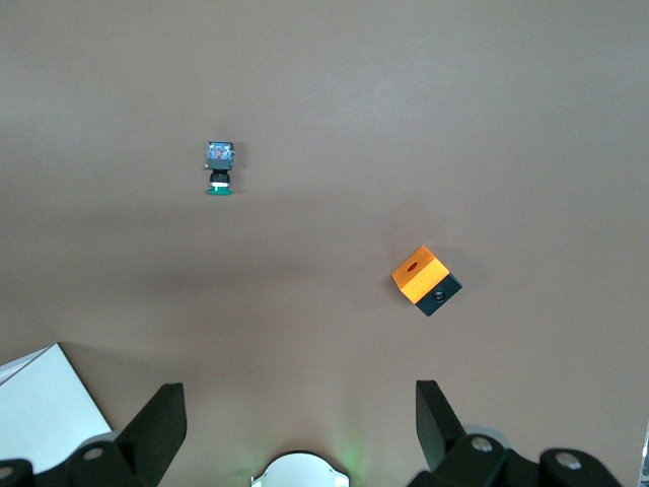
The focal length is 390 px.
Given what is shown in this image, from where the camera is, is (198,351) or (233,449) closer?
(198,351)

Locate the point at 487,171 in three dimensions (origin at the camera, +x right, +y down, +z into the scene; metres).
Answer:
(0.253, -0.115, 0.616)

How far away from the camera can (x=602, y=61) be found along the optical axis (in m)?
0.576

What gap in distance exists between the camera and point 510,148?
607mm

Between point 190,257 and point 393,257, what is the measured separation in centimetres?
33.6

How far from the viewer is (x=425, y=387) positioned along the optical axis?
147 millimetres

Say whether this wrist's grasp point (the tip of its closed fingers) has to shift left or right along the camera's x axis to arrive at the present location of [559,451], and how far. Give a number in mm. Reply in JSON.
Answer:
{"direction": "right", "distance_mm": 71}

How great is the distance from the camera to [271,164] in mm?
608

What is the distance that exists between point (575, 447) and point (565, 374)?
169 mm

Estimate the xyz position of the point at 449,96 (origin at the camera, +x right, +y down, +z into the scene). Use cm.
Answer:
(18.4, -22.3, 58.6)

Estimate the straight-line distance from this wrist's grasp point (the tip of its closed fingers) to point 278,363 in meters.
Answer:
0.561

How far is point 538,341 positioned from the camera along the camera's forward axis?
2.282 ft

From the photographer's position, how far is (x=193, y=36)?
559 millimetres

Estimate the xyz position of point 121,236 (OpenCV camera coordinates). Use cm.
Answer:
(-33.4, -1.3, 63.4)

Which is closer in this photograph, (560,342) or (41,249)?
(41,249)

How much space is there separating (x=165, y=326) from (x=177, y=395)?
0.579 m

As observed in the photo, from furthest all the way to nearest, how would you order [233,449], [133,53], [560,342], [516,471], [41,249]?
1. [233,449]
2. [560,342]
3. [41,249]
4. [133,53]
5. [516,471]

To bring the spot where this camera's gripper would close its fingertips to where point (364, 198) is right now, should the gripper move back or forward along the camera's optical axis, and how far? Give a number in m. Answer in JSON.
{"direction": "forward", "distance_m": 0.461}

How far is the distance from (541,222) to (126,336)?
728mm

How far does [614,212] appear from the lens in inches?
25.04

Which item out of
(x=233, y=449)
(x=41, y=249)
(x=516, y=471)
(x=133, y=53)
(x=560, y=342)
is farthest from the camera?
(x=233, y=449)

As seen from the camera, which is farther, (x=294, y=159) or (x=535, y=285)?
(x=535, y=285)

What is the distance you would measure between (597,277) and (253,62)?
663 mm

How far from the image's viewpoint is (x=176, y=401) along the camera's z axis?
14.1cm

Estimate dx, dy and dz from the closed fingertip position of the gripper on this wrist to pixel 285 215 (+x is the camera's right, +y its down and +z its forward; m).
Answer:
(-0.056, -0.107, 0.466)

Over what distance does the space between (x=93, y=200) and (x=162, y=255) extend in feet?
0.444

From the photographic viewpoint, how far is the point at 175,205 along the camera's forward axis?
2.042 feet
